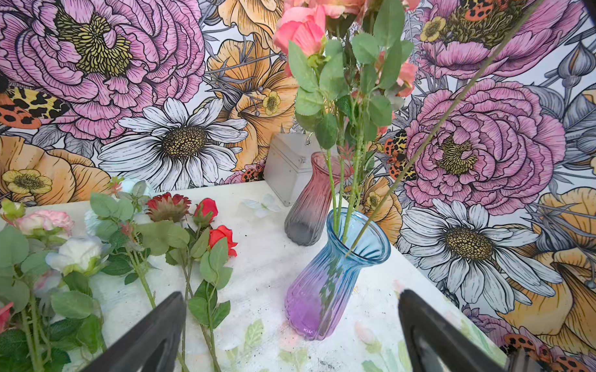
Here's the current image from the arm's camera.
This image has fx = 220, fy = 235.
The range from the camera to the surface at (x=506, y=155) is 53.0 centimeters.
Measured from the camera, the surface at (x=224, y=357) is 33.8 centimeters away.
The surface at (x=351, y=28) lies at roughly 29.2 centimeters from the camera.
